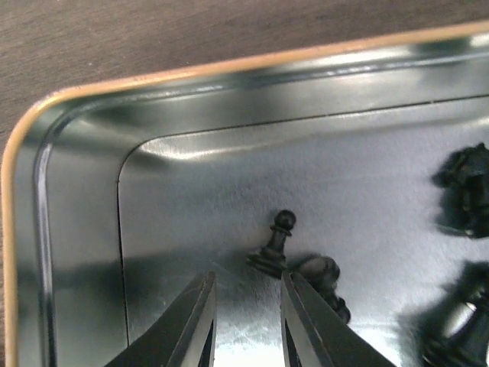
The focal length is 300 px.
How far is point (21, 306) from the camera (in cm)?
6.8
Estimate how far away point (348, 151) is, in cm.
11.3
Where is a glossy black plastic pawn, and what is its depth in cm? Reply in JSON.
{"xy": [319, 271], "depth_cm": 10.6}
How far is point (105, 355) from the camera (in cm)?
9.6
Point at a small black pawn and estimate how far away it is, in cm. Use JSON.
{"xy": [267, 259], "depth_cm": 11.0}
